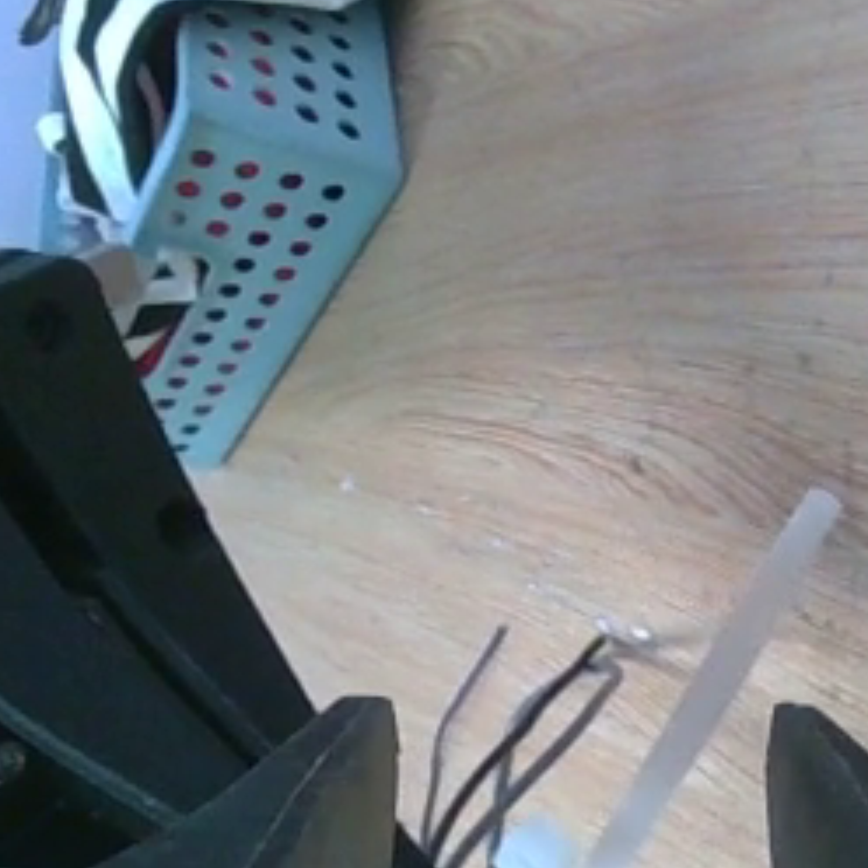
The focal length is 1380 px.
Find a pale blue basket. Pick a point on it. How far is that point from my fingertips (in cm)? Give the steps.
Where the fingertips would meet: at (568, 735), depth ≈ 14.9 cm
Pale blue basket: at (274, 176), depth ≈ 46.1 cm
Forward = object depth - fingertip depth = 46.1 - 14.9 = 31.2 cm
Right of the fingertips ≈ -11.1 cm
Down from the fingertips ≈ -15.0 cm
Total distance = √(forward² + right² + down²) = √(31.2² + (-11.1)² + (-15.0)²) = 36.4 cm
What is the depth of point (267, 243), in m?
0.49
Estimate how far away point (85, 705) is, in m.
0.17
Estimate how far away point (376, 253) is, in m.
0.50
